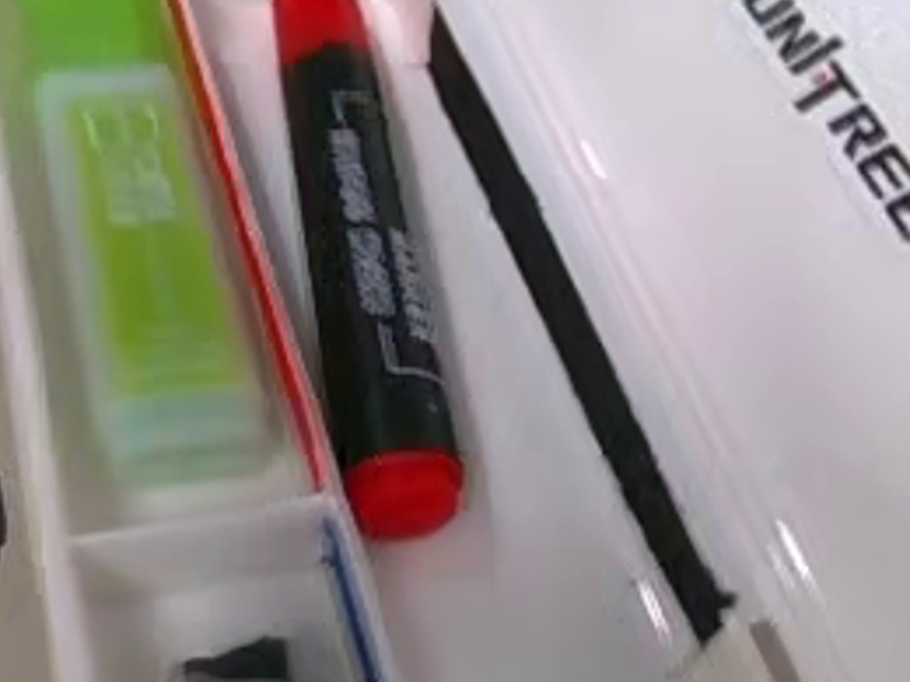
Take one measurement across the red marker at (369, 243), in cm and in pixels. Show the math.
Real span: about 1.7 cm
Endpoints: (305, 256), (412, 236)
Span in pixels = sqrt((412 - 305)^2 + (256 - 236)^2) = 109 px
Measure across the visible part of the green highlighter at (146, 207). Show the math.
Real span: about 2.3 cm
Endpoints: (58, 230), (201, 194)
Span in pixels = sqrt((201 - 58)^2 + (230 - 194)^2) = 147 px
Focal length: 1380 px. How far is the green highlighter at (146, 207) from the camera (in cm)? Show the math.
Depth = focal length * real span / span in pixels = 1380 * 2.3 / 147 = 21.6 cm
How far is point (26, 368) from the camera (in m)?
0.21
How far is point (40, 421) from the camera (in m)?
0.21
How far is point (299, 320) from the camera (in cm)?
22.1
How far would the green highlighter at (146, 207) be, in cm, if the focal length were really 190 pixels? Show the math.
Depth = focal length * real span / span in pixels = 190 * 2.3 / 147 = 3.0 cm
